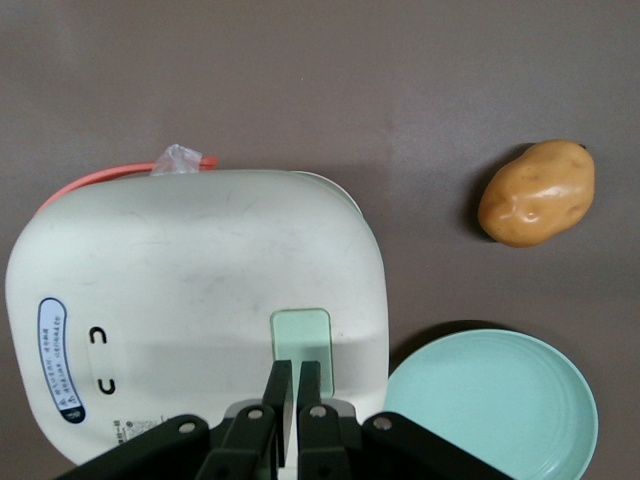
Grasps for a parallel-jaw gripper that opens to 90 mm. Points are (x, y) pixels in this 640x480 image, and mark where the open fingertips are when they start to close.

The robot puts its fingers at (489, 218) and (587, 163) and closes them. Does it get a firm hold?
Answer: No

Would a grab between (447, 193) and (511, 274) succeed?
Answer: No

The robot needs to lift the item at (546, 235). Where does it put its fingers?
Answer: [[502, 149], [559, 238]]

